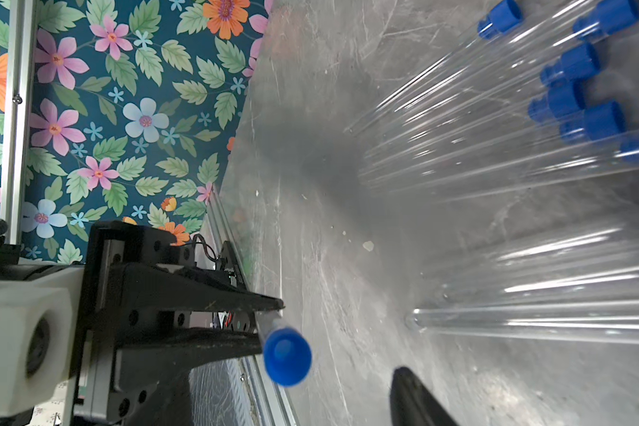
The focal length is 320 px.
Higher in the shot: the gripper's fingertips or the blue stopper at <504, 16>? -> The blue stopper at <504, 16>.
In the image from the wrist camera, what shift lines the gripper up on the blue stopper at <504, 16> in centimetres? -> 12.9 centimeters right, then 9.6 centimeters up.
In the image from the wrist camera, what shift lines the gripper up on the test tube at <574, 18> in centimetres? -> 15.1 centimeters right, then 9.5 centimeters up.
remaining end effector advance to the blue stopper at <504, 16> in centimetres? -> About 15.2 centimeters.
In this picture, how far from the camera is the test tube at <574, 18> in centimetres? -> About 16.6 centimeters.
